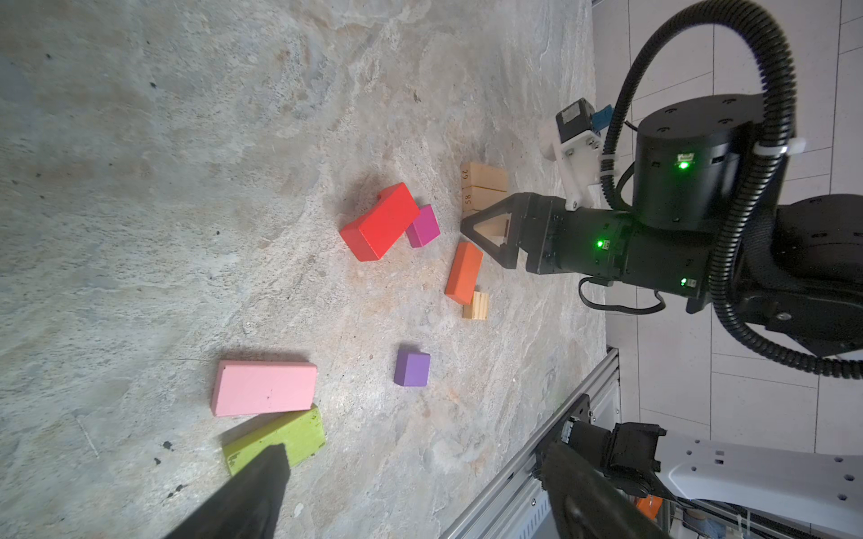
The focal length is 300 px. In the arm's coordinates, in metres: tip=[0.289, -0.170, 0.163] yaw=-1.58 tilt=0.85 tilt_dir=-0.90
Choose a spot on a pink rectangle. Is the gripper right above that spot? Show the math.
Pink rectangle: at (256, 386)
Spot straight below the gripper: (271, 375)
Offset right in the image: about -0.009 m
Offset up in the image: about -0.005 m
Image right, in the arm's axes = (cos(yaw), sin(yaw)) = (cos(-1.58), sin(-1.58)) = (-0.009, -1.000)
Image up, in the arm's axes = (-sin(yaw), cos(yaw)) = (1.000, -0.009)
Move = offset right * image right + offset up * image up = -0.009 * (-0.009, -1.000) + (-0.005) * (1.000, -0.009) = (-0.005, 0.009) m
Target = tip + move = (0.289, -0.170) + (-0.005, 0.009) = (0.284, -0.161) m
Length of the move = sqrt((-0.005)^2 + 0.009^2) = 0.010 m
Lined up (within 0.02 m)? 0.010 < 0.02, so yes
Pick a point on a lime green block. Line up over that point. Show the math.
Lime green block: at (298, 429)
Spot straight below the gripper: (271, 375)
Offset right in the image: about 0.018 m
Offset up in the image: about -0.039 m
Image right, in the arm's axes = (cos(yaw), sin(yaw)) = (cos(-1.58), sin(-1.58)) = (-0.009, -1.000)
Image up, in the arm's axes = (-sin(yaw), cos(yaw)) = (1.000, -0.009)
Move = offset right * image right + offset up * image up = 0.018 * (-0.009, -1.000) + (-0.039) * (1.000, -0.009) = (-0.039, -0.018) m
Target = tip + move = (0.289, -0.170) + (-0.039, -0.018) = (0.250, -0.188) m
Length of the move = sqrt((-0.039)^2 + (-0.018)^2) = 0.043 m
Already lined up (within 0.02 m)? 0.043 >= 0.02, so no
